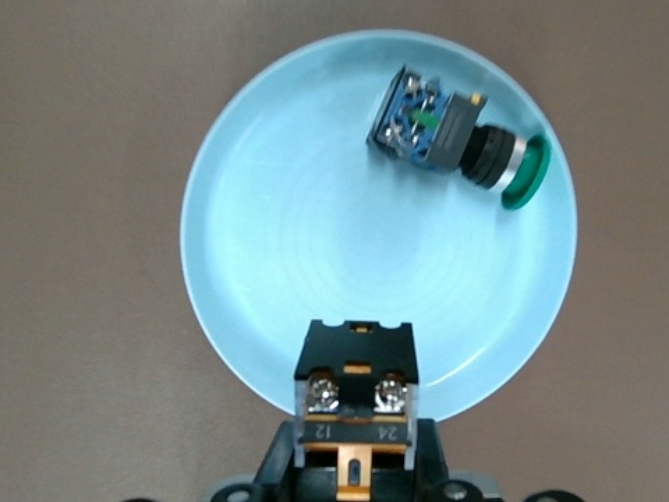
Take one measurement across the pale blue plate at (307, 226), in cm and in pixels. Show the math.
Real span ≈ 18.2 cm
Edges: (183, 214), (576, 232)
Span in pixels = √((576 − 183)² + (232 − 214)²) = 393 px
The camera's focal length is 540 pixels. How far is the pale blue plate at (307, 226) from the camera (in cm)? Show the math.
Distance from the camera = focal length × real span ÷ span in pixels = 540 × 18.2 ÷ 393 = 25.0 cm
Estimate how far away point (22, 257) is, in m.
0.234
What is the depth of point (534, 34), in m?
0.267
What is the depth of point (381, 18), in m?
0.251
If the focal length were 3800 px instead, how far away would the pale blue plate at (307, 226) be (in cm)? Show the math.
Distance from the camera = focal length × real span ÷ span in pixels = 3800 × 18.2 ÷ 393 = 176.0 cm
